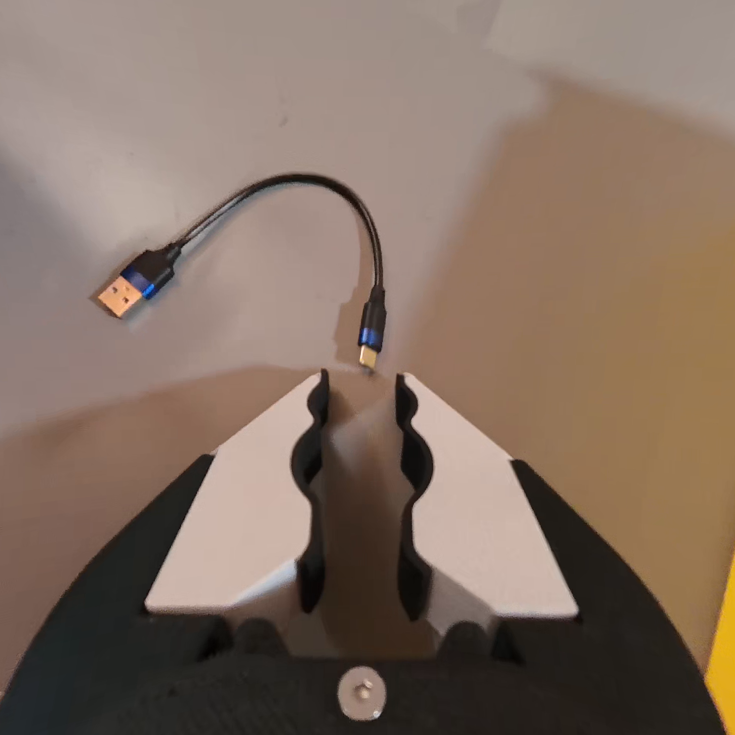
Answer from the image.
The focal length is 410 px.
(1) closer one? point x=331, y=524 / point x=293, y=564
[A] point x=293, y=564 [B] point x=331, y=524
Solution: [A] point x=293, y=564
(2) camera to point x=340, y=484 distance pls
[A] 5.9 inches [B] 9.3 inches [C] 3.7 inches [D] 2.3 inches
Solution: [A] 5.9 inches
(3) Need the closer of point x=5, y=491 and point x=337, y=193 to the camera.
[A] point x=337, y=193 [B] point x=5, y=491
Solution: [B] point x=5, y=491
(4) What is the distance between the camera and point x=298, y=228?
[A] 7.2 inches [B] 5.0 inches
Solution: [A] 7.2 inches
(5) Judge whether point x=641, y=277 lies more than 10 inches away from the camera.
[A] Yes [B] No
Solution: [B] No
